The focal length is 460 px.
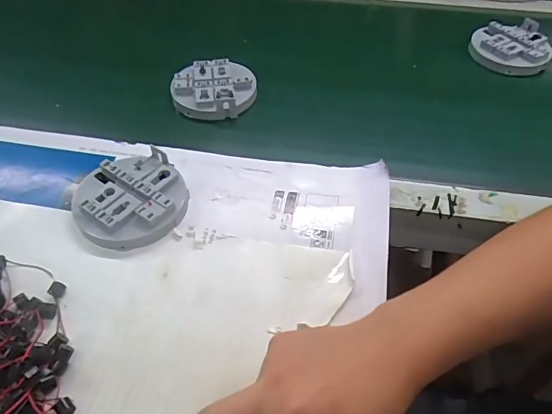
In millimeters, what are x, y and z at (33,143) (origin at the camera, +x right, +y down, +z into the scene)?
(-264, -69, 495)

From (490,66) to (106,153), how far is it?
49.4 cm

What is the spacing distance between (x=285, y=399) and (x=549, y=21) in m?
0.73

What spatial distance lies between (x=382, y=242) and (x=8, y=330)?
0.30m

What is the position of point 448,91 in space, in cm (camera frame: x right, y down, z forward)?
(21.9, -14.7, 57.9)

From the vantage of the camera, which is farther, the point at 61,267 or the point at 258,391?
the point at 61,267

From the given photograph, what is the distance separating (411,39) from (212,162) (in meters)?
0.42

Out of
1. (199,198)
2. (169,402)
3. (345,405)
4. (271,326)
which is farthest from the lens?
(199,198)

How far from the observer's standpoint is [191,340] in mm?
349

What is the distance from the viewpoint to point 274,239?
1.363 ft

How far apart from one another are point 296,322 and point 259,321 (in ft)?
0.10

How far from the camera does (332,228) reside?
42.0cm

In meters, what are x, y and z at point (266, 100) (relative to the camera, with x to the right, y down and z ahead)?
(-0.012, -0.134, 0.574)

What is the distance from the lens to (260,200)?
442mm

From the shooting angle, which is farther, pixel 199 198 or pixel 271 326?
pixel 199 198

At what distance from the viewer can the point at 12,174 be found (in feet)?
1.59

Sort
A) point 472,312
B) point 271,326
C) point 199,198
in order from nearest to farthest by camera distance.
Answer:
point 472,312
point 271,326
point 199,198

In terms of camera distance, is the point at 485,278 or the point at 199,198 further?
the point at 199,198

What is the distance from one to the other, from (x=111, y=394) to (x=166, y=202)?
164mm

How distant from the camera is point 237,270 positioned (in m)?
0.39

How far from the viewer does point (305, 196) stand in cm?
44.8

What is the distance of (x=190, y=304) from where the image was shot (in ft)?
1.22

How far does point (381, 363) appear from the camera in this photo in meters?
0.27
